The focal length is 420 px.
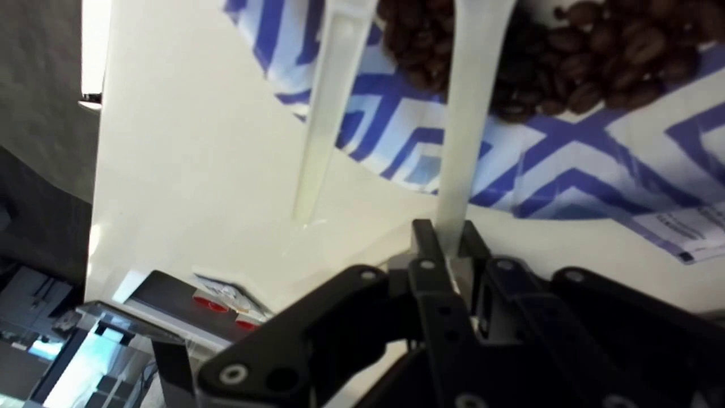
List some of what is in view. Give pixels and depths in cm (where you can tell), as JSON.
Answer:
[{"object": "coffee beans", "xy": [583, 63]}, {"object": "printed packet", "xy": [688, 229], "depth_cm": 16.8}, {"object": "white spoon", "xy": [464, 121], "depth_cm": 13.2}]

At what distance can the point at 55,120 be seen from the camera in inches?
88.74

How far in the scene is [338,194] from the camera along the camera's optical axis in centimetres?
24.1

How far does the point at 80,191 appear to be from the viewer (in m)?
3.053

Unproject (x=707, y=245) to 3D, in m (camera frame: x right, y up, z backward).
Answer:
(0.140, -0.017, -0.171)

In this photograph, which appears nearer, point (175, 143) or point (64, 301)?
point (175, 143)

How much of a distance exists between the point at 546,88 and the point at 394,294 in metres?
0.084

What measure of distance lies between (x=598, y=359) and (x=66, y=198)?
3.875m

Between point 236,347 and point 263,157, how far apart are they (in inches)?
6.14

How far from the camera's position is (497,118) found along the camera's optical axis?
14.7cm

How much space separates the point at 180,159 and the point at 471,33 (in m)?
0.211

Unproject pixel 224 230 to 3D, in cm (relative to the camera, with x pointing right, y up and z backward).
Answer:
(-11.9, -2.1, -35.1)

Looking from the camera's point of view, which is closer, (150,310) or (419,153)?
(419,153)

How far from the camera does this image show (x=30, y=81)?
1.984m

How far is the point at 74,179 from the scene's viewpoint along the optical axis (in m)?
2.878

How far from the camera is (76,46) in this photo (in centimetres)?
165.8

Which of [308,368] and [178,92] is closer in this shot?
[308,368]

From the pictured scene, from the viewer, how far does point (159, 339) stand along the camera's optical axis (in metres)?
1.315
